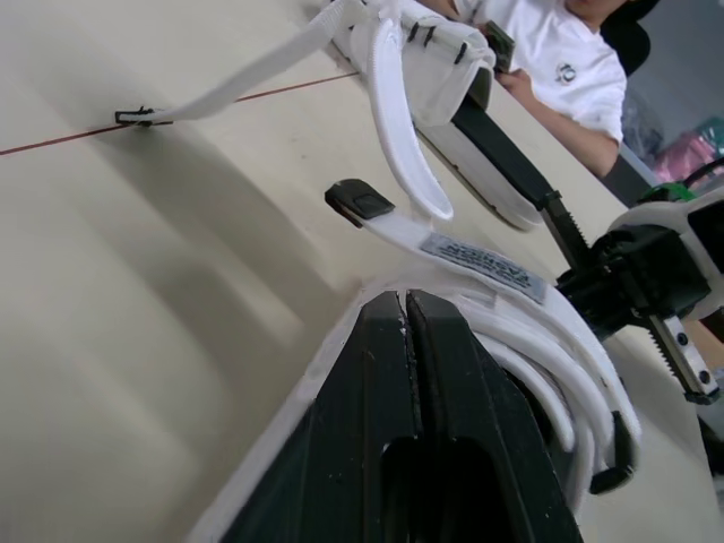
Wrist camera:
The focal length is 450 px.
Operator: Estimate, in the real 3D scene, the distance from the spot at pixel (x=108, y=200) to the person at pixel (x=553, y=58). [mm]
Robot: 1146 mm
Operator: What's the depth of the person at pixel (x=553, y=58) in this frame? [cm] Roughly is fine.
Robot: 104 cm
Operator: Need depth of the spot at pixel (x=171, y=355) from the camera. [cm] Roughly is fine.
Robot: 13 cm
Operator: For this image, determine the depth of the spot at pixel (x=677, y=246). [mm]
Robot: 200 mm
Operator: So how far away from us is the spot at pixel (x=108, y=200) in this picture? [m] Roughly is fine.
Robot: 0.15 m
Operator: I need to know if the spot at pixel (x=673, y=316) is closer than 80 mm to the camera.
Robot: Nope
